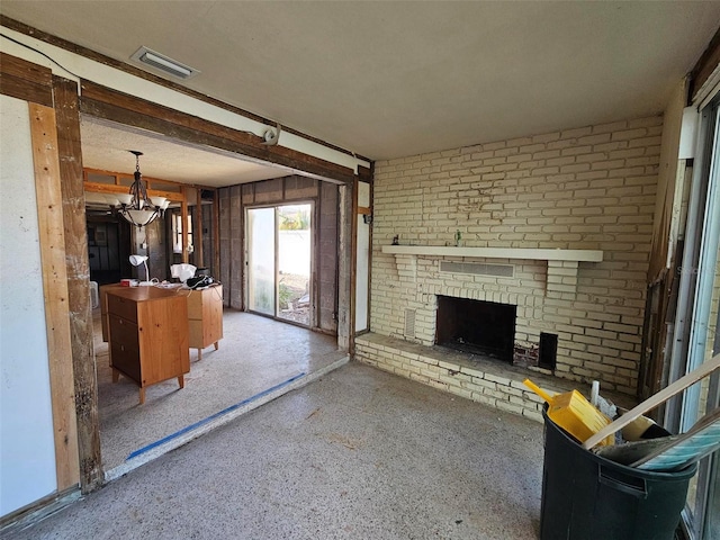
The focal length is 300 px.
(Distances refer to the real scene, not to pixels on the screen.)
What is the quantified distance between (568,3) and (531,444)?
2.75m

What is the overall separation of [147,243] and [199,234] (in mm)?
2110

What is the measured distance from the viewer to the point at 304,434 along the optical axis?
2369mm

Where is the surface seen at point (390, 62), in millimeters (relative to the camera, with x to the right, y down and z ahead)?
(181, -1211, 1755)

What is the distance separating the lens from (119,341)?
2.81 m

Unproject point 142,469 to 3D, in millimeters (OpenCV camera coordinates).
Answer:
(-1441, 1322, 1991)

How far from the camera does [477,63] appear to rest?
5.74 feet

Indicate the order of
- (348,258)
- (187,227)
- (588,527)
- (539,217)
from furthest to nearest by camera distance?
(187,227)
(348,258)
(539,217)
(588,527)

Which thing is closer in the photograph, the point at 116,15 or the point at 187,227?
the point at 116,15

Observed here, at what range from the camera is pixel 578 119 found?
251cm

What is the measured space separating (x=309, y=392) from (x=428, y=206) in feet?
8.05

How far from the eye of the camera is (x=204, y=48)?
5.49 feet

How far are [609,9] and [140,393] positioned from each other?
4.04 meters

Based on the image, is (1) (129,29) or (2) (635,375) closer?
(1) (129,29)

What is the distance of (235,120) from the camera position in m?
2.43

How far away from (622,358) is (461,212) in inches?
76.8

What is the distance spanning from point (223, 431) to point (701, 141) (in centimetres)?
368

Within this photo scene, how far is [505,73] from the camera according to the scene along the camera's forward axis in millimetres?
1855

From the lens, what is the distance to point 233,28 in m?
1.50

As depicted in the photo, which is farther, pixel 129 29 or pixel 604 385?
pixel 604 385

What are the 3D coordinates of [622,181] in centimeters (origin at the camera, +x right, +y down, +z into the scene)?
(220, -74, 251)

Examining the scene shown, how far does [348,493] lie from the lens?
1827mm

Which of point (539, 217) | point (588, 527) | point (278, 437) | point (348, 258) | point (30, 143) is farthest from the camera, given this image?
point (348, 258)
